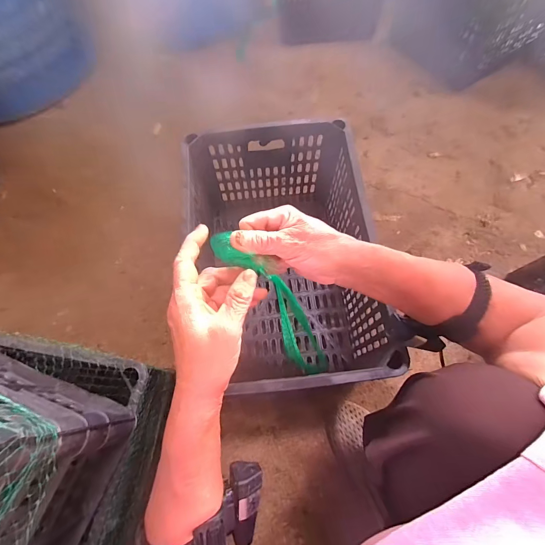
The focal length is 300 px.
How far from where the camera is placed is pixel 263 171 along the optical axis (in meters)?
0.632

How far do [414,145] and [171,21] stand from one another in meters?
0.726

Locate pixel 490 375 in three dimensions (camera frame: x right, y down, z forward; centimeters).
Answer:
(16.6, 7.8, 22.9)

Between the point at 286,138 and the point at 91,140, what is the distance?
0.578 metres

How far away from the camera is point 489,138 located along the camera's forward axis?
2.497 feet

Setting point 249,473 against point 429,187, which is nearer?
point 249,473

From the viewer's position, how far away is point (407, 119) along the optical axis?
32.23 inches

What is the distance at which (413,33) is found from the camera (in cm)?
81.8

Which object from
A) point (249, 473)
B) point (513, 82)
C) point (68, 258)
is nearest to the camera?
point (249, 473)

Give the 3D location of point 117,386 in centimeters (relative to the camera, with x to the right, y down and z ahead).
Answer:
(-19.2, 14.1, 37.3)

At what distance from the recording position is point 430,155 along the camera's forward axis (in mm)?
771

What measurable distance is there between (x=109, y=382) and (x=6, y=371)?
0.410 feet

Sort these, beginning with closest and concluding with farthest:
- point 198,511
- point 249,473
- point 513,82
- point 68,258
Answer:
point 198,511 < point 249,473 < point 68,258 < point 513,82

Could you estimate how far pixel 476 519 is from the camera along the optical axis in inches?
6.88

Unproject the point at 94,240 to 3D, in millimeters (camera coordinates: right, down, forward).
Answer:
(-427, -77, 725)

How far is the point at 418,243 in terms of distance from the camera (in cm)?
69.1

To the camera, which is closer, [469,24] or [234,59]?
[469,24]

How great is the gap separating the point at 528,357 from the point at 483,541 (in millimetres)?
151

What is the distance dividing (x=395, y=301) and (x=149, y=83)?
91.9 centimetres

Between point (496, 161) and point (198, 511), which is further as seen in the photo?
point (496, 161)

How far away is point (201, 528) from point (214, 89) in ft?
3.126

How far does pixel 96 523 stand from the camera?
0.321 metres

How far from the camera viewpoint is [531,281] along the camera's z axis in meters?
0.572
